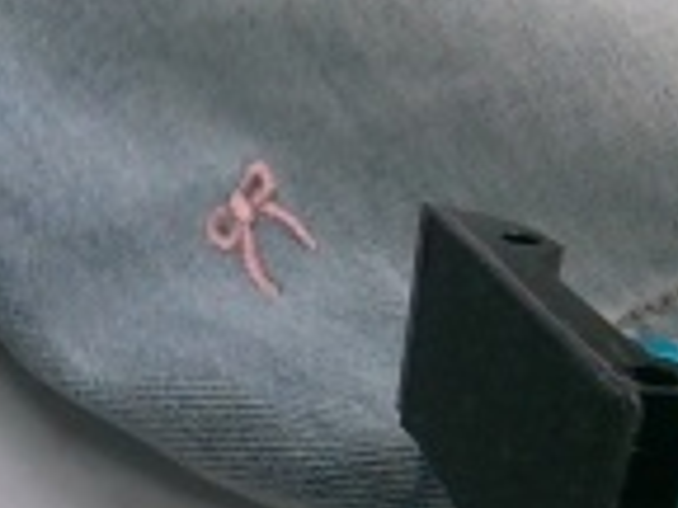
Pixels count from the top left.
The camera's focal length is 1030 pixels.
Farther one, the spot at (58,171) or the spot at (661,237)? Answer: spot at (661,237)
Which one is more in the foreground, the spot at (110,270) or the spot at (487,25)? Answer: spot at (110,270)
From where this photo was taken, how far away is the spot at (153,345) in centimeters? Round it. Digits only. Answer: 12
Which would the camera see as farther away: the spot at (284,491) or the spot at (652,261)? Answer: spot at (652,261)
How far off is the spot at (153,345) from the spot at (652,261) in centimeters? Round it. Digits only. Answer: 9
